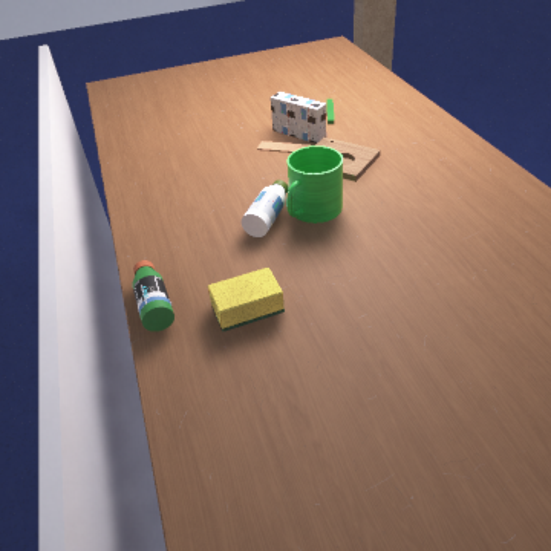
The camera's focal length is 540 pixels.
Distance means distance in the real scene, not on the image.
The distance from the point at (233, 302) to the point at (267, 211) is 8 in.
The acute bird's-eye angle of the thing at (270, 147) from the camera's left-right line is 16°.
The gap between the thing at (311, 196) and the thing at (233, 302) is 5 in.
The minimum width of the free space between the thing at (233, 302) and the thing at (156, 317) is 2 in.
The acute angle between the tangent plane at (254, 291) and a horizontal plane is 1°.
